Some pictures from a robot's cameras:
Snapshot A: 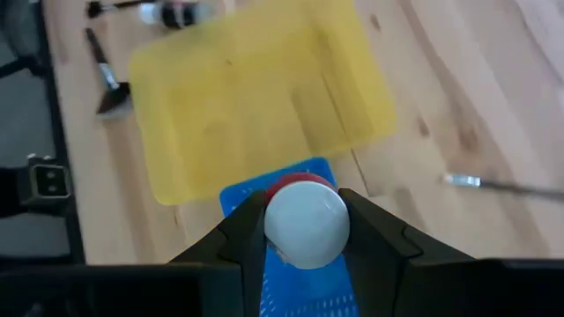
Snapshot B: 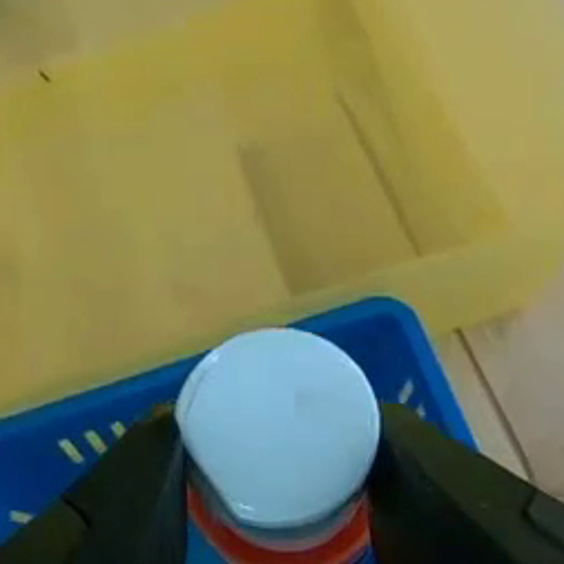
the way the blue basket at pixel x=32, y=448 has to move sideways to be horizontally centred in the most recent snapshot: right.
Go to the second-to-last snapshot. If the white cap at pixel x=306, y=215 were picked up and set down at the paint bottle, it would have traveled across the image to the left.
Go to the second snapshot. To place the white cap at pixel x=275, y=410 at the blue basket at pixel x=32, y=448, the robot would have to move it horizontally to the left in the image.
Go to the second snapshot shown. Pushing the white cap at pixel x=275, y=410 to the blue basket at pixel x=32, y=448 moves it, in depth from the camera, farther
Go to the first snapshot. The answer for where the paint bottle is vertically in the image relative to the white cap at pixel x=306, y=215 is up.
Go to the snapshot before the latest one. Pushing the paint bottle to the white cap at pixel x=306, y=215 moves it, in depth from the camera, closer
